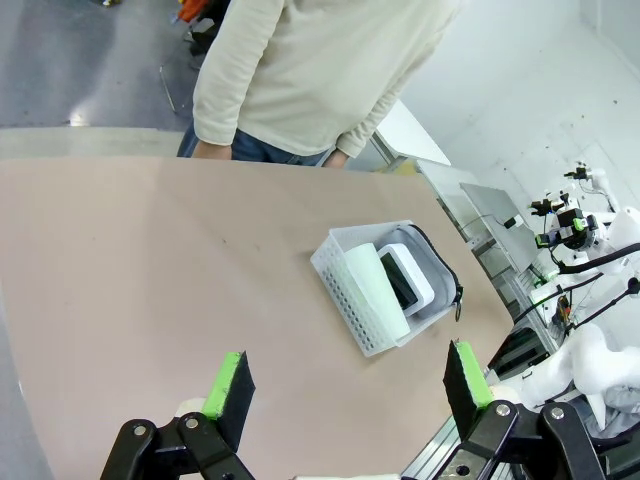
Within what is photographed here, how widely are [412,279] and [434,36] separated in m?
0.538

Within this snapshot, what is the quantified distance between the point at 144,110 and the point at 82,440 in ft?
6.506

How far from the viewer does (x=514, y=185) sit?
2880mm

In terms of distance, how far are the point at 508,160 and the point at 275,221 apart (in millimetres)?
2935

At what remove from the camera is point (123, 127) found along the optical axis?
164.7cm

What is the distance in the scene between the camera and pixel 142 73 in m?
1.985

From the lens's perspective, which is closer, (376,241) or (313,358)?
(313,358)

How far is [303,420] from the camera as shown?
1.407ft

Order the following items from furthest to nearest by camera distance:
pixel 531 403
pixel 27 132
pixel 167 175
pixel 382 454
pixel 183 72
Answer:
pixel 183 72 → pixel 27 132 → pixel 531 403 → pixel 167 175 → pixel 382 454

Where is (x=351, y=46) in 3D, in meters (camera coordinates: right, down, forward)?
(0.058, -0.363, 0.593)

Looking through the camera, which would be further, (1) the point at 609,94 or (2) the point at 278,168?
(1) the point at 609,94

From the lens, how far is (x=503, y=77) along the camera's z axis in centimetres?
253.8

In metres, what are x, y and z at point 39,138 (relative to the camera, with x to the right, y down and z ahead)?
(-1.301, -0.496, 1.272)

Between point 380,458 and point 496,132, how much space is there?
3.110 metres

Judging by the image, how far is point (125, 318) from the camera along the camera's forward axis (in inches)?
14.37

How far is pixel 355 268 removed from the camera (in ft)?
1.897

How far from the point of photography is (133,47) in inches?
82.04

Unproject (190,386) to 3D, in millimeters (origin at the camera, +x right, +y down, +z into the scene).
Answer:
(-145, 158, 369)

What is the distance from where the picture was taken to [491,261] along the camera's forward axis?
2119mm

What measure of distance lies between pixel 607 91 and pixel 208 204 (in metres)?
3.191

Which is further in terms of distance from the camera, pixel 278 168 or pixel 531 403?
pixel 531 403

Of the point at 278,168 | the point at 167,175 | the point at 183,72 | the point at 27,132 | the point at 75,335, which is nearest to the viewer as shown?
the point at 75,335

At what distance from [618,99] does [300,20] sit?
300.5 centimetres
